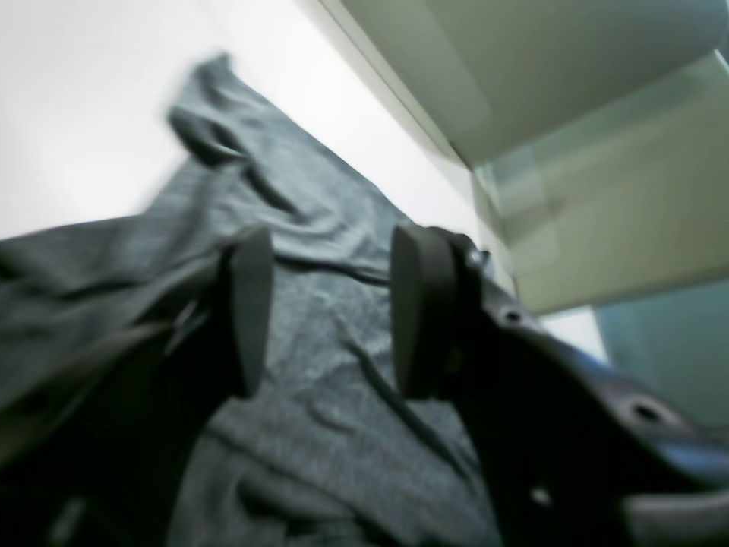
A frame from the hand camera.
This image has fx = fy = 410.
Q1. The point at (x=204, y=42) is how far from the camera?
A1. about 37.4 centimeters

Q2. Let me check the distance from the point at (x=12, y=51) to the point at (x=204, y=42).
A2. about 17.3 centimeters

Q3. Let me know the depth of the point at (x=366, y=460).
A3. about 34.5 centimeters

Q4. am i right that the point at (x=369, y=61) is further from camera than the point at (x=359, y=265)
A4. yes

